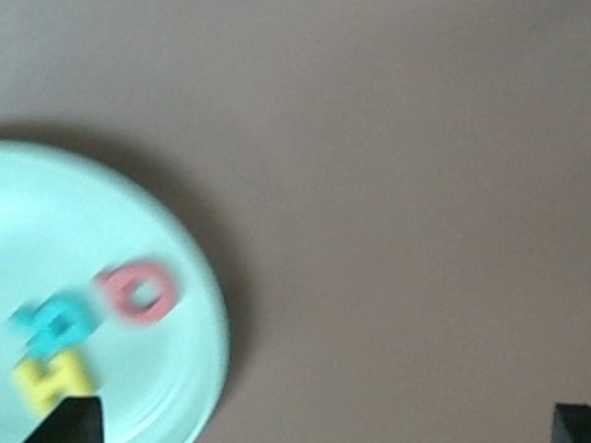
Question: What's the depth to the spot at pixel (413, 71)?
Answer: 35.3 centimeters

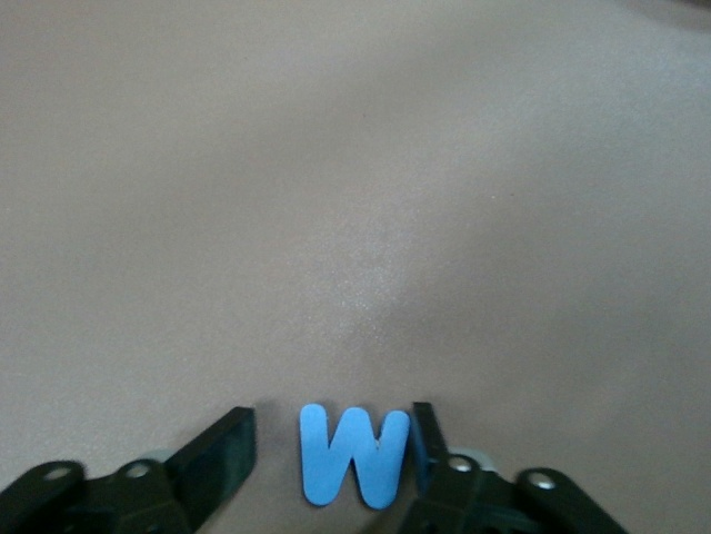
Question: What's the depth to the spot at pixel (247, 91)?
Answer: 19.4 centimeters

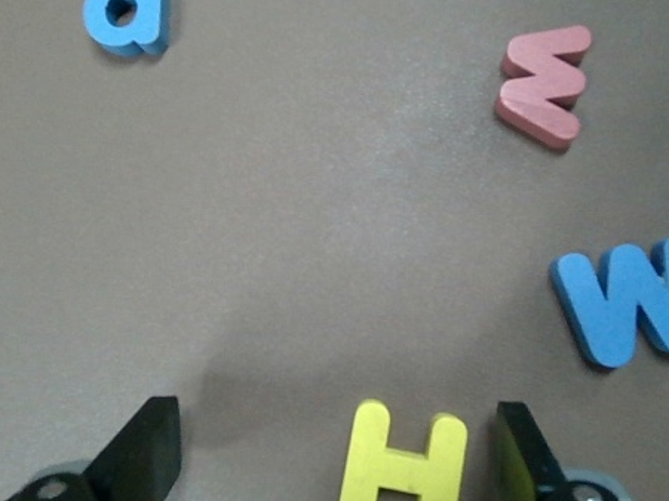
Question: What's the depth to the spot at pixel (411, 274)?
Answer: 16.2 centimeters

